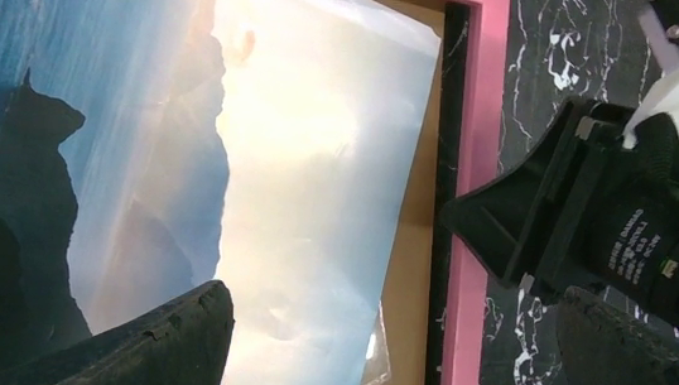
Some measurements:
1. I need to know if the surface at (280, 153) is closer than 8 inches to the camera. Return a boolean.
False
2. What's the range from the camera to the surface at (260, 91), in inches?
Its depth is about 11.9 inches.
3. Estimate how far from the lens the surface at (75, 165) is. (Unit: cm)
The depth is 27.1 centimeters.
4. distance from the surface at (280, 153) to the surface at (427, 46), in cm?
The distance is about 11.5 centimeters.
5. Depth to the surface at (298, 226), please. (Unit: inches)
12.3 inches or so.
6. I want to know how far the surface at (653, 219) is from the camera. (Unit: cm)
The camera is 21.4 centimeters from the surface at (653, 219).
